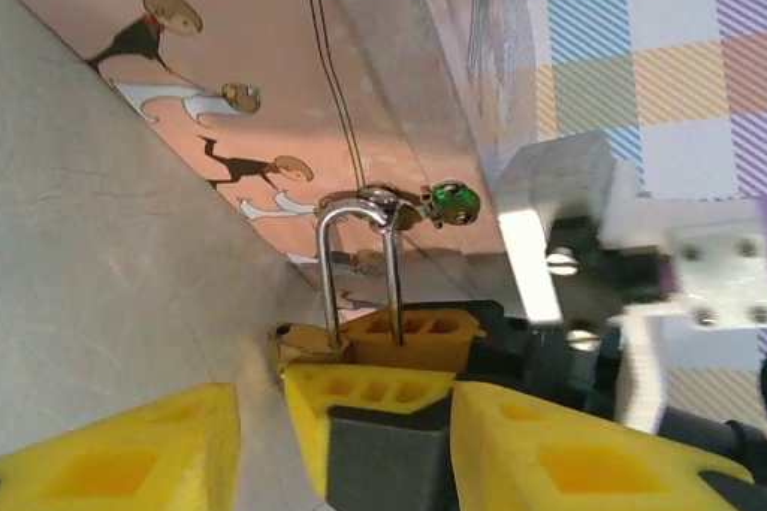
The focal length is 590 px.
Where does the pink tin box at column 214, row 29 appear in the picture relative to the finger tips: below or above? Above.
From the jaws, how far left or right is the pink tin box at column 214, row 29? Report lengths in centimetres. 2.7cm left.
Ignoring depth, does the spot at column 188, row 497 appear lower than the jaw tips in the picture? Yes.
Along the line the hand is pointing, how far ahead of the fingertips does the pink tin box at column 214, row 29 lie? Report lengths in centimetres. ~6.0cm.
